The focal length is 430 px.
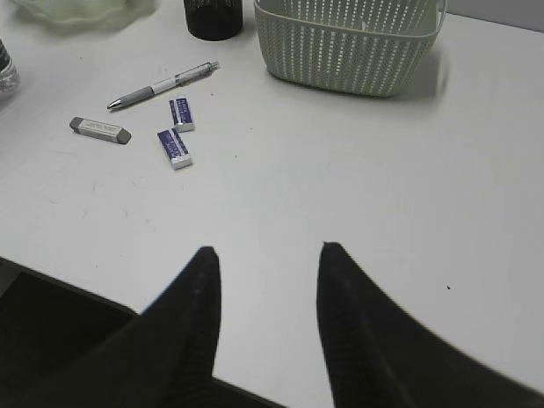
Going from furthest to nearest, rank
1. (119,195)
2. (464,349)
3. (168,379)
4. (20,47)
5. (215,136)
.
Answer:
(20,47), (215,136), (119,195), (464,349), (168,379)

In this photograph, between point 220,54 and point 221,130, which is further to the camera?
point 220,54

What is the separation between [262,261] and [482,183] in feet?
0.78

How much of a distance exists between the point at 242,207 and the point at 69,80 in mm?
282

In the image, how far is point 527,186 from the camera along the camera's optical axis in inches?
17.02

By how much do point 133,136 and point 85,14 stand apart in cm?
23.8

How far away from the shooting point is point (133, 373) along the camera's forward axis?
0.07 meters

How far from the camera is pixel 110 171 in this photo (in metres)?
0.44

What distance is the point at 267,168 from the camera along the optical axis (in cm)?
44.2

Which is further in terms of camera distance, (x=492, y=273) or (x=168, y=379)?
(x=492, y=273)

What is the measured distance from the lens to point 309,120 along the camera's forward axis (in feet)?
1.60

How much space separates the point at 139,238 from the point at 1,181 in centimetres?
15.8

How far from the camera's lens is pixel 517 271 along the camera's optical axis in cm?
37.5

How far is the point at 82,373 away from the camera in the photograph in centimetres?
6.5

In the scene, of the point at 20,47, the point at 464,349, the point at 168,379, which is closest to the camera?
the point at 168,379

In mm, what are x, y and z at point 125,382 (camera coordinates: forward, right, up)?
(62, -21, -25)

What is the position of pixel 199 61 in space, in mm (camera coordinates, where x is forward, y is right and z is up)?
(548, -92, 183)

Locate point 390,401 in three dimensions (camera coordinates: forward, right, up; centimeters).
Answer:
(6.3, 1.7, -2.8)

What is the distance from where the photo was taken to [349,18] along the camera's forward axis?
1.896ft

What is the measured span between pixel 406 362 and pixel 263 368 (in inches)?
10.89

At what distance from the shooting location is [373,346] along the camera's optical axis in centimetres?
7.4

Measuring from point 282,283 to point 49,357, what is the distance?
0.96m
